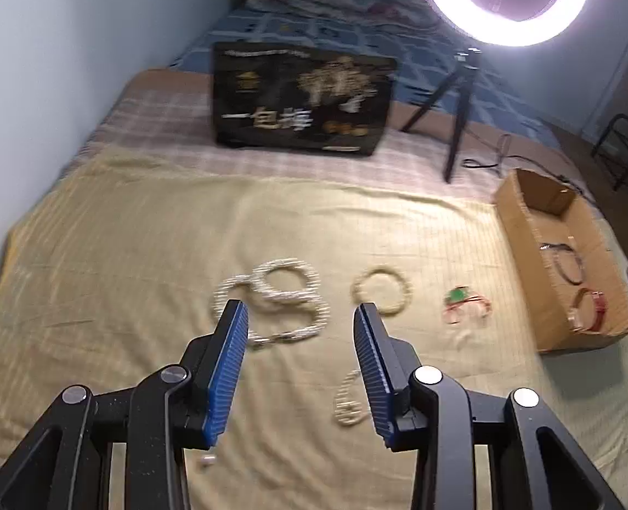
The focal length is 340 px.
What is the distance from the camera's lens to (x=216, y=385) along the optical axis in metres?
0.078

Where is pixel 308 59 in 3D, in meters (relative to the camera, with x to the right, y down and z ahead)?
(-0.005, -0.234, 0.359)

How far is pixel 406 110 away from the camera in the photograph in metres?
0.588

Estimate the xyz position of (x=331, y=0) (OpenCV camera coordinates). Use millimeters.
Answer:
(70, -842, 896)

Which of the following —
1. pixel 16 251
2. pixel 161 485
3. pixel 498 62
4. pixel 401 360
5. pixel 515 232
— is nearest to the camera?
pixel 161 485

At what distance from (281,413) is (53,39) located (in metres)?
0.486

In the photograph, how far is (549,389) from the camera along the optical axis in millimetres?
296

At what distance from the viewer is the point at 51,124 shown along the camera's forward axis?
314mm

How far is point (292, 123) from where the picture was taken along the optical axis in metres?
0.420

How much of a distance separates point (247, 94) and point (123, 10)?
296mm

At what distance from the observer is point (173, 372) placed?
0.255ft

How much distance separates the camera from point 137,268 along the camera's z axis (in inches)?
11.90

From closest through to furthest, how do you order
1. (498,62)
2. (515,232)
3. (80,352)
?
1. (80,352)
2. (515,232)
3. (498,62)

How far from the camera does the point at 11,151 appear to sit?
0.830ft

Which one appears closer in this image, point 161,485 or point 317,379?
point 161,485

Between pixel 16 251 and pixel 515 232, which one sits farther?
pixel 515 232

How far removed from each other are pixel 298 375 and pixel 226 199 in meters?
0.210

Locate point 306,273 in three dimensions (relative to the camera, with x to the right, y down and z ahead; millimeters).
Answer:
(-7, 18, 338)

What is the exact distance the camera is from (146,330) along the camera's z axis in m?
0.272

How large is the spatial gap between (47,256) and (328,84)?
39.1cm

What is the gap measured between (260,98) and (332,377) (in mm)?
333

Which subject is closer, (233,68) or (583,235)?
(233,68)

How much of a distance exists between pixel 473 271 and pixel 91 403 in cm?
40.0
